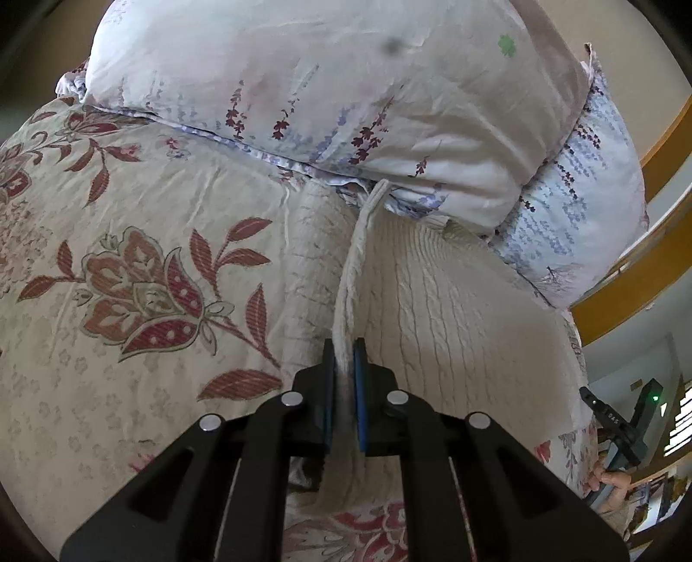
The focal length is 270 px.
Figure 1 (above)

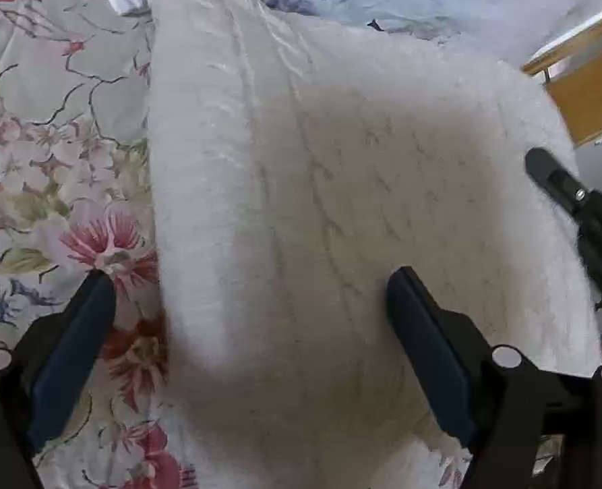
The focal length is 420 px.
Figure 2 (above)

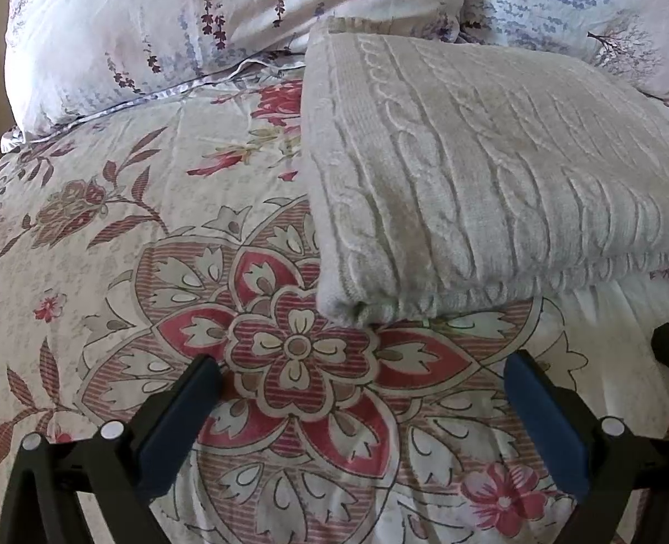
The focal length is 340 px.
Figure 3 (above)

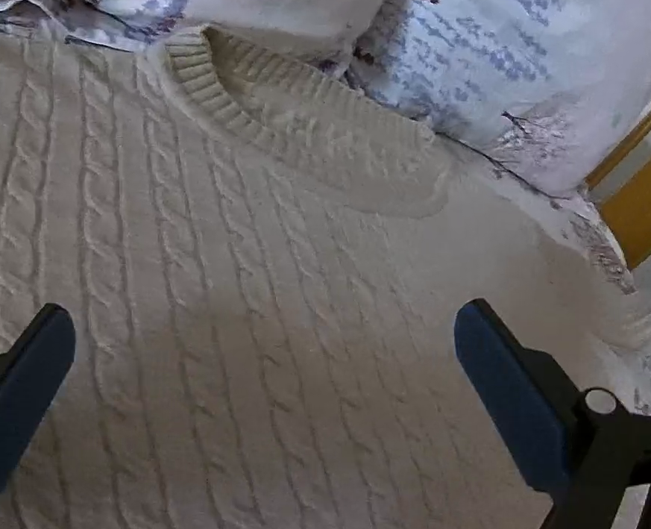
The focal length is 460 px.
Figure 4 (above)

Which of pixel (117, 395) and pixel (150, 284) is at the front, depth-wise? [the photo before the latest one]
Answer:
pixel (117, 395)
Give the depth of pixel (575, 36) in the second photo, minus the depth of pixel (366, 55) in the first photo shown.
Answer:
452 millimeters
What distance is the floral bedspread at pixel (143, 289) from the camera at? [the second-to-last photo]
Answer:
139 millimeters
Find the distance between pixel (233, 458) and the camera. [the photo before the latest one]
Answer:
95 millimeters
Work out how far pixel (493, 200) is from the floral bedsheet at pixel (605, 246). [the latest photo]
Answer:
346 millimeters
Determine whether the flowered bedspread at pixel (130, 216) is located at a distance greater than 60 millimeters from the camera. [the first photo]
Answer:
yes
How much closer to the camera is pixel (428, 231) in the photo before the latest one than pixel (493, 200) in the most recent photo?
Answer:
282 millimeters
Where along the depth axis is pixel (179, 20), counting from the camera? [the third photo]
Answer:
203 millimeters
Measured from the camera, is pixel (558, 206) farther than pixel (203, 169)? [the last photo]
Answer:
yes
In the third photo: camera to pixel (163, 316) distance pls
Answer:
130 millimeters
